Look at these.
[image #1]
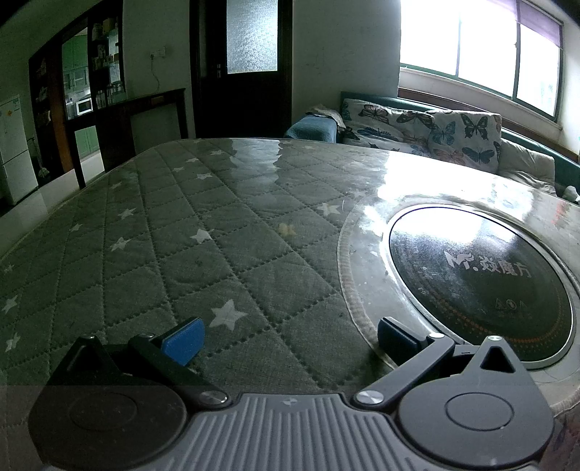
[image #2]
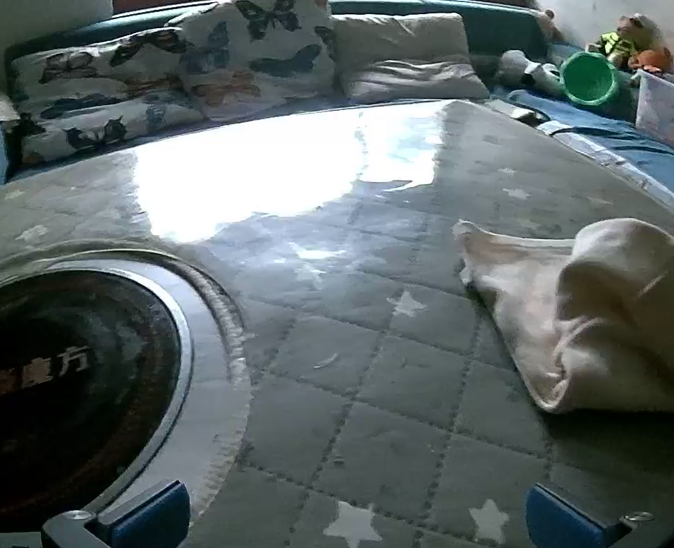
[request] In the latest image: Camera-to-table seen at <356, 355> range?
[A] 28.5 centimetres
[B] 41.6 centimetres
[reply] A
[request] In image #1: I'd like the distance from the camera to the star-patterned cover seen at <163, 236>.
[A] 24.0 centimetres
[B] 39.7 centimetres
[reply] A
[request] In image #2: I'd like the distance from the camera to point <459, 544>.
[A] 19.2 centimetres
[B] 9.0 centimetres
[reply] A
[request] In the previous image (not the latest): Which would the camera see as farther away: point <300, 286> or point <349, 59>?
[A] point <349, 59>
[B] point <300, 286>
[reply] A
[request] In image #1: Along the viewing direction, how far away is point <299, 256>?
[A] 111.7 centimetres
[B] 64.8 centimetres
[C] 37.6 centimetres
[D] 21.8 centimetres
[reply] D
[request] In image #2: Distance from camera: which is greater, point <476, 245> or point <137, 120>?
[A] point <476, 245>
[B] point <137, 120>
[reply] B
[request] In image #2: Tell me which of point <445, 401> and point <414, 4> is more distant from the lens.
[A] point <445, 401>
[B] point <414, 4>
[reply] B
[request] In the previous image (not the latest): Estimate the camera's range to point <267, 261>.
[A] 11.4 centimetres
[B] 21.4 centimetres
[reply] B
